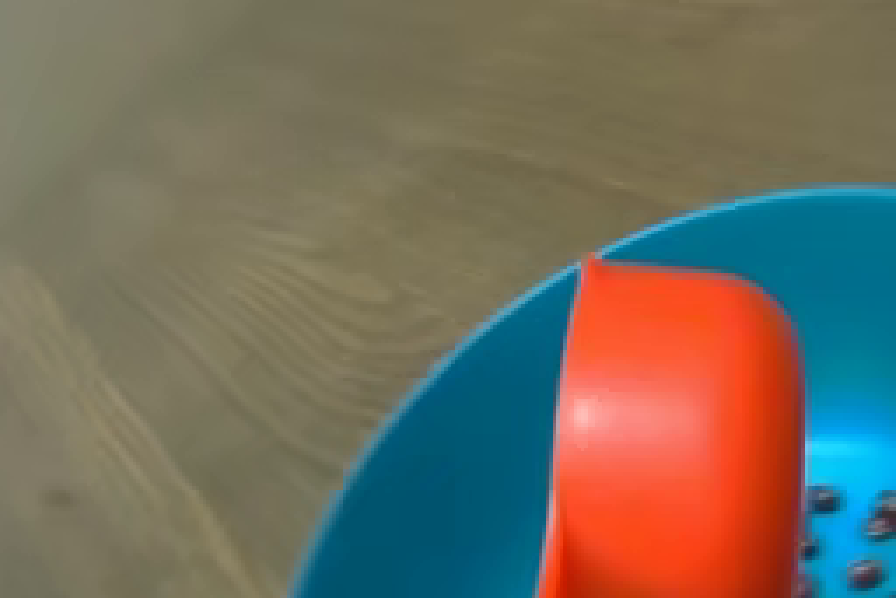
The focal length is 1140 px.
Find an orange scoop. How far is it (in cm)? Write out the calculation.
Location: (673, 533)
Opposite edges: (551, 513), (797, 548)
Span in pixels = sqrt((797 - 551)^2 + (548 - 513)^2) = 248 px
Physical span ≈ 2.9 cm
Depth = focal length * physical span / span in pixels = 1140 * 2.9 / 248 = 13.3 cm
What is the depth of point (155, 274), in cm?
66.2
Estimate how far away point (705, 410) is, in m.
0.127
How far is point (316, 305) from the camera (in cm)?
53.9
